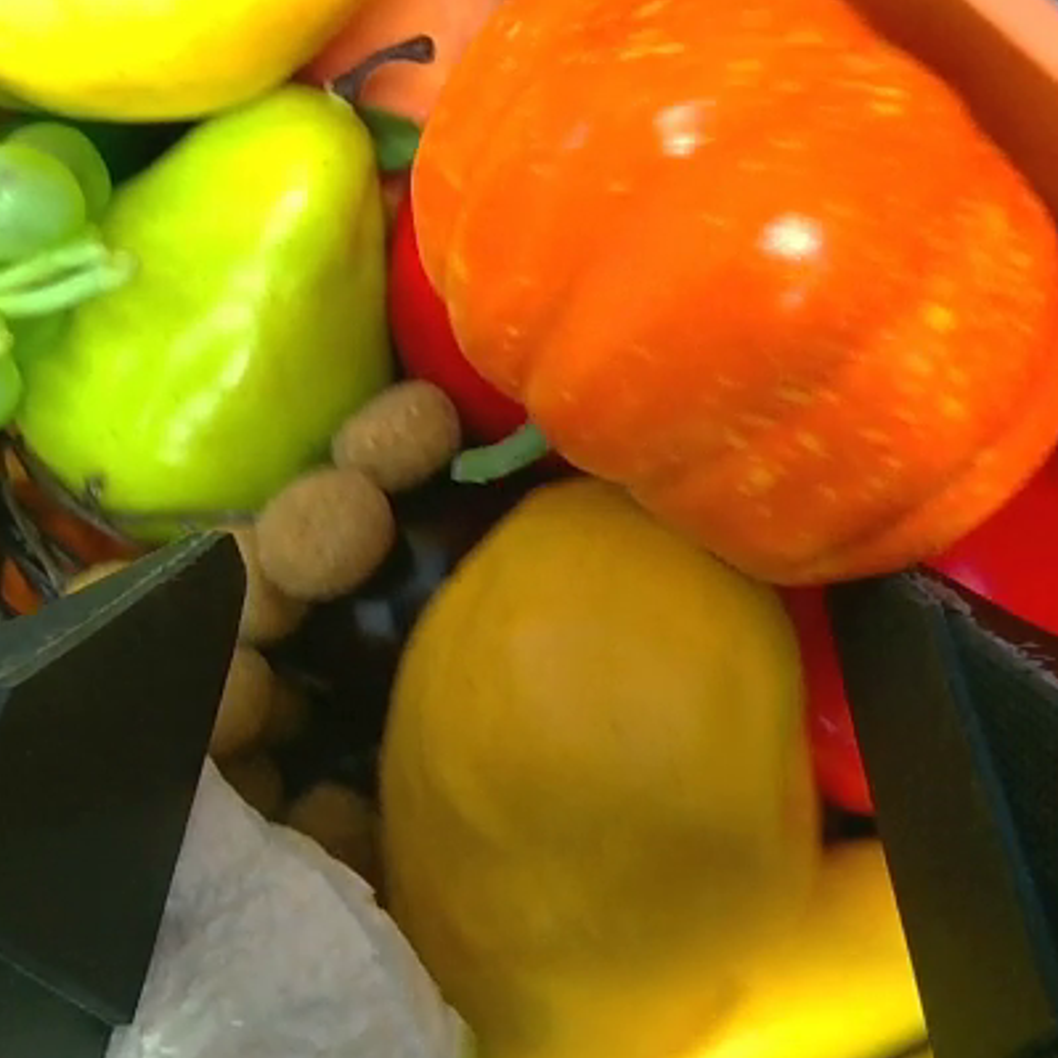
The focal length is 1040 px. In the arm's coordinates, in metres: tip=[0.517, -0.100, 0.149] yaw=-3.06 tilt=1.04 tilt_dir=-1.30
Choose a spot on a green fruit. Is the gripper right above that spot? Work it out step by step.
Green fruit: at (194, 385)
Going straight down, the gripper lands at: (530, 569)
Gap right in the image ≈ -0.059 m
Gap up in the image ≈ 0.030 m
Image right, in the arm's axes = (cos(yaw), sin(yaw)) = (cos(-3.06), sin(-3.06)) = (-0.997, -0.082)
Image up, in the arm's axes = (-sin(yaw), cos(yaw)) = (0.082, -0.997)
Move = gap right × image right + gap up × image up = -0.059 × (-0.997, -0.082) + 0.030 × (0.082, -0.997) = (0.061, -0.025) m
New position = tip + move = (0.517, -0.100) + (0.061, -0.025) = (0.578, -0.125) m
Length of the move = √(0.061² + (-0.025)²) = 0.066 m
Lined up (within 0.02 m)? 0.066 ≥ 0.02, so no
